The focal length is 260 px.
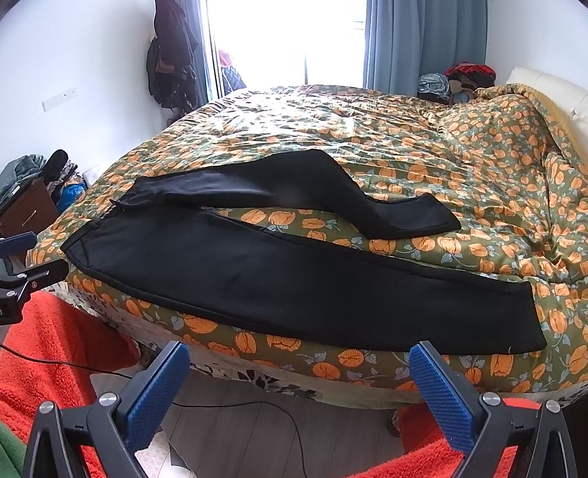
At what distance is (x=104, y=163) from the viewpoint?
70.55 inches

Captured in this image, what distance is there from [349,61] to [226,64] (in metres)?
1.599

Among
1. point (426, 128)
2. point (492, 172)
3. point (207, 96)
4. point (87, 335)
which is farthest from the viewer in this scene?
point (207, 96)

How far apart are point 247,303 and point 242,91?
1823 mm

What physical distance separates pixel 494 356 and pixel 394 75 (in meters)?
2.384

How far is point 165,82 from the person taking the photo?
2.040 metres

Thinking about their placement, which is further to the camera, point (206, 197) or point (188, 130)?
point (188, 130)

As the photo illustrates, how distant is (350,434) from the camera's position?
1.808 feet

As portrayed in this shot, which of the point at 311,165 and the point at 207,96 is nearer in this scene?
the point at 311,165

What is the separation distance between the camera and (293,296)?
33.8 centimetres

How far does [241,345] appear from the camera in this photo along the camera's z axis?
314 mm

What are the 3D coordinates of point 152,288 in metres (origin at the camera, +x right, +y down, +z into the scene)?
(-0.218, 0.071, 0.351)

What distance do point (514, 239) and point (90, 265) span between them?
0.863 meters

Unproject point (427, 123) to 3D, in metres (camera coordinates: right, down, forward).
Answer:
(0.638, -0.580, 1.046)

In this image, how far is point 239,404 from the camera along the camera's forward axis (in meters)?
0.633

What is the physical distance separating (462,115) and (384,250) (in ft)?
3.426

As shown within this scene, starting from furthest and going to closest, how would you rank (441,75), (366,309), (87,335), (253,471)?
(441,75), (253,471), (87,335), (366,309)

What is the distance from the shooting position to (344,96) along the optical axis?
1.441 metres

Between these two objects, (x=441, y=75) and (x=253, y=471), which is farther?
(x=441, y=75)

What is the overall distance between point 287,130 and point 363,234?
613 mm

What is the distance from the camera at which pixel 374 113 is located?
3.620 feet

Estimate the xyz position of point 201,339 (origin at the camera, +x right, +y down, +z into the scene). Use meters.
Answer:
(-0.131, 0.137, 0.325)

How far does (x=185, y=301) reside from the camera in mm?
335
